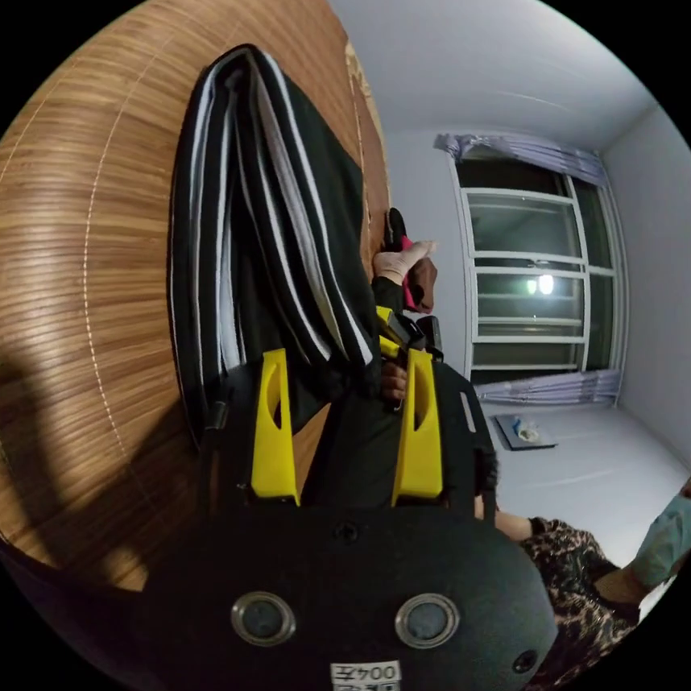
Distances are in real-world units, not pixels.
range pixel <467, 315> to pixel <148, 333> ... 9 feet
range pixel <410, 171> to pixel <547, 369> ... 9 feet
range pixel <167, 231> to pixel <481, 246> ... 9 feet
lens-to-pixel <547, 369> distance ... 7 feet
